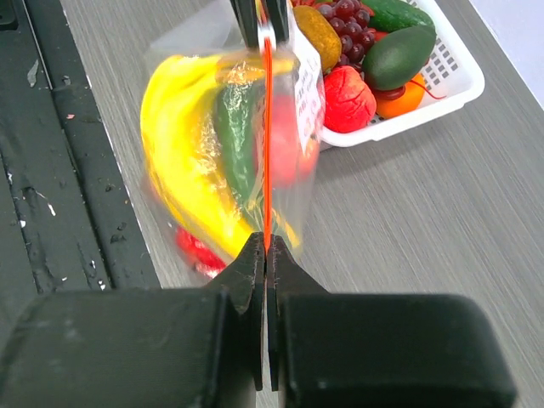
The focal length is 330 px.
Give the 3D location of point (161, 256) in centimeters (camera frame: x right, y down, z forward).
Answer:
(-11.7, 5.5, 34.8)

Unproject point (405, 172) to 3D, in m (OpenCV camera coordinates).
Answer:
(0.185, -0.044, 0.466)

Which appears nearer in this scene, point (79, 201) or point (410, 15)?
point (79, 201)

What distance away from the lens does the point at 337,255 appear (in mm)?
399

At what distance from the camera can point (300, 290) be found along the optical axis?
0.282 feet

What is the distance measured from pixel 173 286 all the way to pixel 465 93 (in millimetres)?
398

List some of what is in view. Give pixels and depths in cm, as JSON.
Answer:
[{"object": "zip-top bag", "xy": [205, 127], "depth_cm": 20.2}, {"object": "basket", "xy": [442, 81], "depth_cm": 44.5}]

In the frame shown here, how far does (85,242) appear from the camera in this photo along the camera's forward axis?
13.10 inches

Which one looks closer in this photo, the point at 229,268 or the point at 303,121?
the point at 229,268

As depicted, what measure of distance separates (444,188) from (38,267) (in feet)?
1.654

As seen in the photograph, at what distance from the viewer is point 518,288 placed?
1.485 feet

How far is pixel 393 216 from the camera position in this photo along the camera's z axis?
17.22 inches

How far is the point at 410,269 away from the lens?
419mm

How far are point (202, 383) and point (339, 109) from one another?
0.311 metres

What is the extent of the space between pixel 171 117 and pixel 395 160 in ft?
1.156

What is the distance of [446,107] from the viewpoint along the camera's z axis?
1.234 ft

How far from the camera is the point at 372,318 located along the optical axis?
3.4cm
